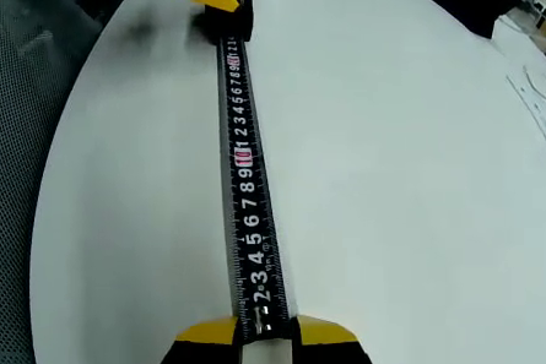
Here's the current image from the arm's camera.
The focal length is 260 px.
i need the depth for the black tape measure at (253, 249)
It's roughly 0.13 metres from the lens.
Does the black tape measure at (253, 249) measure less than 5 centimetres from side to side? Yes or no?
yes
